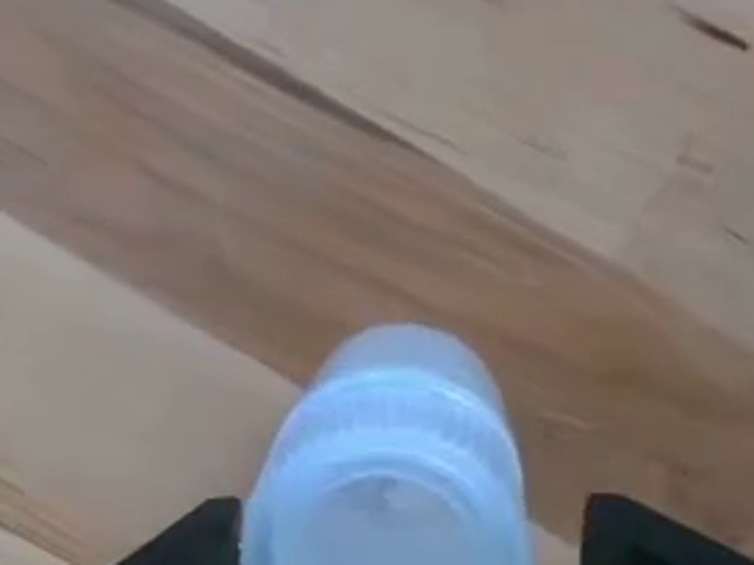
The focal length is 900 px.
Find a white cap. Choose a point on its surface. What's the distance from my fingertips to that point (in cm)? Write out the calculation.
Where the fingertips would meet: at (428, 528), depth ≈ 10.9 cm
White cap: at (389, 552), depth ≈ 9.5 cm
Ahead = object depth - fingertip depth = 9.5 - 10.9 = -1.4 cm
Right of the fingertips ≈ -0.5 cm
Down from the fingertips ≈ 0.0 cm
Total distance = sqrt(ahead^2 + right^2 + down^2) = sqrt((-1.4)^2 + (-0.5)^2 + 0.0^2) = 1.5 cm
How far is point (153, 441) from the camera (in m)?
0.163
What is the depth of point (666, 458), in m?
0.154
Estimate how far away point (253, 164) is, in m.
0.151
